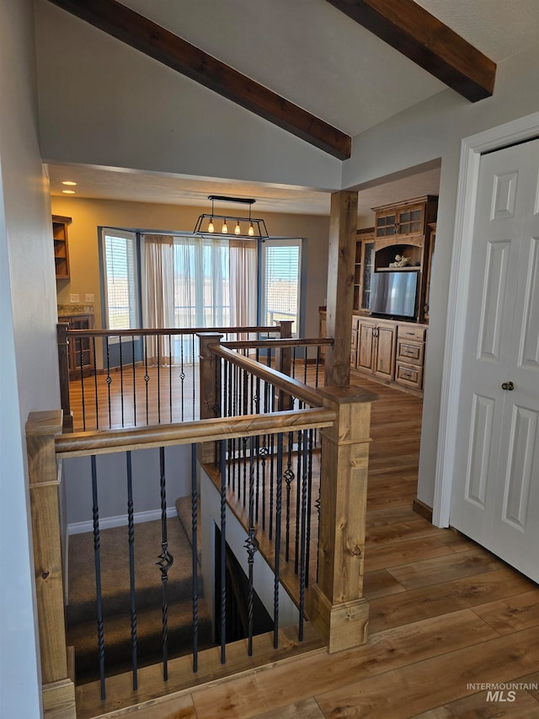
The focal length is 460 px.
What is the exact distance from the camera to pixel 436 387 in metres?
2.72

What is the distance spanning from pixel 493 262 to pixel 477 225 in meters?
0.23

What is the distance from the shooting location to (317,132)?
3504 millimetres

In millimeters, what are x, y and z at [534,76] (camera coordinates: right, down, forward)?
(1177, -1257, 2055)

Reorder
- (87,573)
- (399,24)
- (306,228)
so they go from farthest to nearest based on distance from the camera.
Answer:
1. (306,228)
2. (87,573)
3. (399,24)

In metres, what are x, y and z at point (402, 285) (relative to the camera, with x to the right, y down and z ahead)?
(1.79, -1.00, 6.25)

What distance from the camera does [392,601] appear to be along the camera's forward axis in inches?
82.5

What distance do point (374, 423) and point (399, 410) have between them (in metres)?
0.64

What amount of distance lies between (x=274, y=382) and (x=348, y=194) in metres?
2.43

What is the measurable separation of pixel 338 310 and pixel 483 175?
183cm

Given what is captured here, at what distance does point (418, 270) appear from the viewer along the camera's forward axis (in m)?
6.01

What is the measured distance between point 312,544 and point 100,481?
2.70 m

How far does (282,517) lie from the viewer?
2.84 meters

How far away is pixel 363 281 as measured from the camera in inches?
297

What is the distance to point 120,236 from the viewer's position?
7.00 meters

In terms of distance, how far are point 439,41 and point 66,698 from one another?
2.99 m

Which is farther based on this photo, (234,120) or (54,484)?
(234,120)

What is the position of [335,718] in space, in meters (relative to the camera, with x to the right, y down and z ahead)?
(0.22, 1.19, 1.53)

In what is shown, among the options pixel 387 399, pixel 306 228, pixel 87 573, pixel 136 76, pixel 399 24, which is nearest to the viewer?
pixel 399 24

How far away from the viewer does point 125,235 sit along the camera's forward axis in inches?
278

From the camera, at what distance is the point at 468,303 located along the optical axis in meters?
2.51

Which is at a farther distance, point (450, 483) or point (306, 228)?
point (306, 228)

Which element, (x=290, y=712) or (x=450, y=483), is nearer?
(x=290, y=712)
